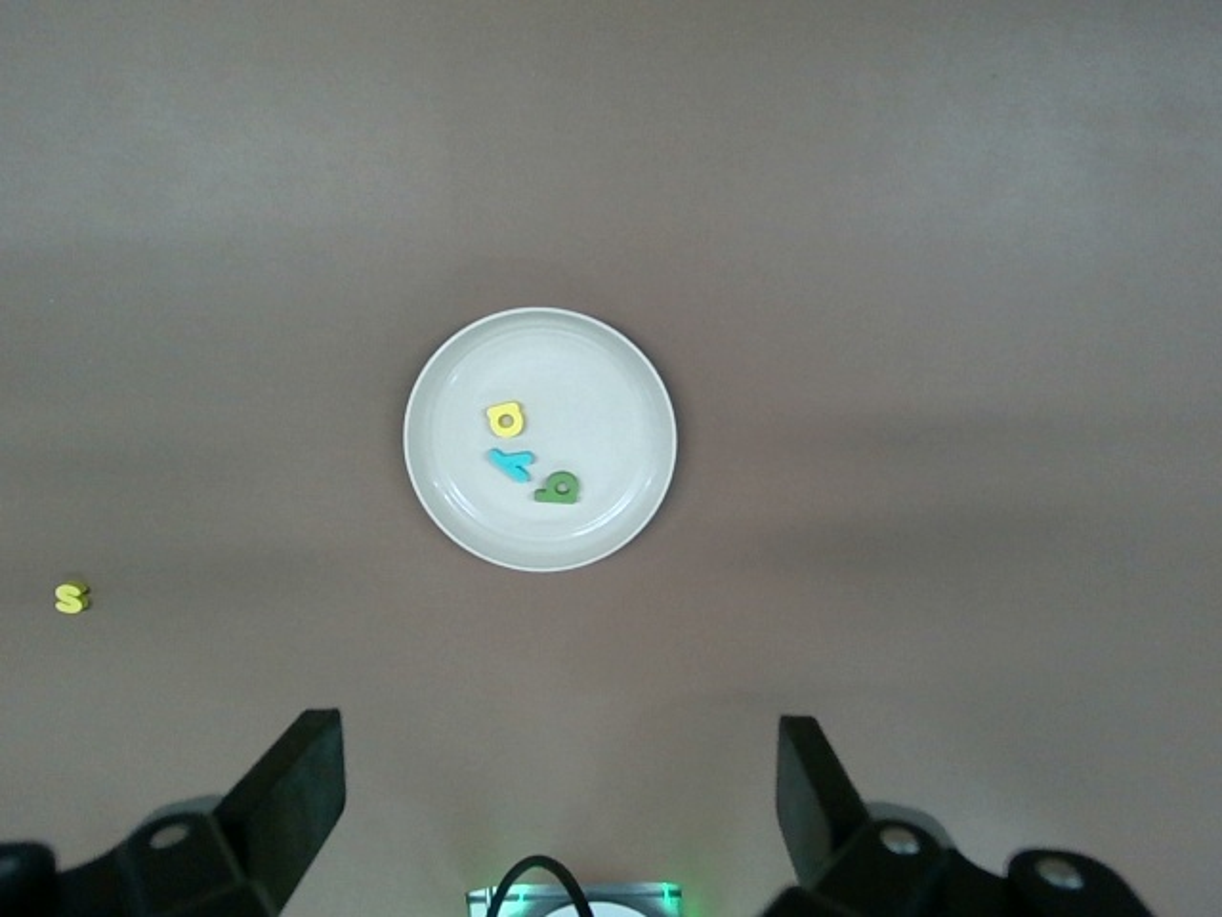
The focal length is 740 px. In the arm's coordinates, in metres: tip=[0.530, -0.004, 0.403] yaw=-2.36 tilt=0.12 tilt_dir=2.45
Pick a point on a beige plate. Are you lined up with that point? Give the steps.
Beige plate: at (592, 383)
Where the gripper would land: (588, 415)
Error right in the image ≈ 0.003 m
Error up in the image ≈ 0.025 m
Image right, in the arm's axes = (cos(yaw), sin(yaw)) = (cos(-2.36), sin(-2.36)) = (-0.710, -0.704)
Image up, in the arm's axes = (-sin(yaw), cos(yaw)) = (0.704, -0.710)
Move = error right · image right + error up · image up = 0.003 · (-0.710, -0.704) + 0.025 · (0.704, -0.710) = (0.015, -0.020) m
Target = tip + move = (0.530, -0.004) + (0.015, -0.020) = (0.545, -0.024) m
Distance to move = √(0.015² + (-0.020)²) = 0.025 m
Lined up (within 0.02 m)? 0.025 ≥ 0.02, so no
